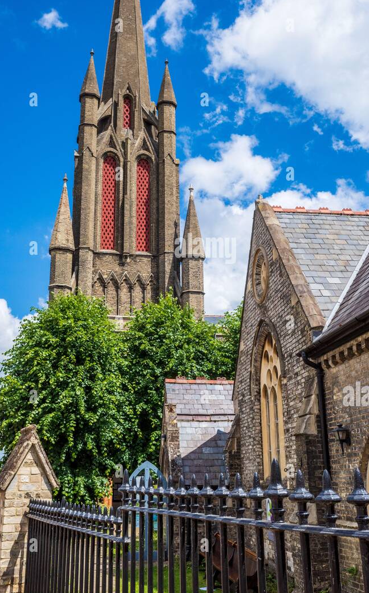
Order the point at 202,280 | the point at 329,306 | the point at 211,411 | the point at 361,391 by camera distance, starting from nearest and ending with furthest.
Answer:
the point at 361,391 < the point at 329,306 < the point at 211,411 < the point at 202,280

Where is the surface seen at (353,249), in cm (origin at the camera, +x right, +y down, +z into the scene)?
(377, -104, 1334)

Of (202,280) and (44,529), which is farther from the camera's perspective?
(202,280)

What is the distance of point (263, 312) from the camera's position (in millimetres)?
14013

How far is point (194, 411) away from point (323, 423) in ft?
37.0

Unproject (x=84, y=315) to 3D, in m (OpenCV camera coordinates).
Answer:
(-5.08, 0.93, 30.82)

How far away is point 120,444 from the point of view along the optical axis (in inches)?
1201

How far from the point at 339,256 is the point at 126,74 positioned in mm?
53276

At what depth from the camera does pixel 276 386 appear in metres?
13.5

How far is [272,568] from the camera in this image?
1345cm

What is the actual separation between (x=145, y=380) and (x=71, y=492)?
380 inches

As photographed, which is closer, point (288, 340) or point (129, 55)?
point (288, 340)

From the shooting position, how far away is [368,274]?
11363 mm

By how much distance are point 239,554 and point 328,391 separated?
7425 millimetres

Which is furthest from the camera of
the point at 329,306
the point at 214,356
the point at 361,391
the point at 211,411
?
the point at 214,356

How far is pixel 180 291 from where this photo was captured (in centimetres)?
5340

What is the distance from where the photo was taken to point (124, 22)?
208 ft

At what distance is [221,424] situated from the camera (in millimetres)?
20933

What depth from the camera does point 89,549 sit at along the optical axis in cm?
578

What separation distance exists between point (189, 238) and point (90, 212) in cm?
905

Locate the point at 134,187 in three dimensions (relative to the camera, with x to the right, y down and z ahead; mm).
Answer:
(-4623, -10139, 56153)

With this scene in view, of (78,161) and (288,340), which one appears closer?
(288,340)

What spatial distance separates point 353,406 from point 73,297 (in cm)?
2571
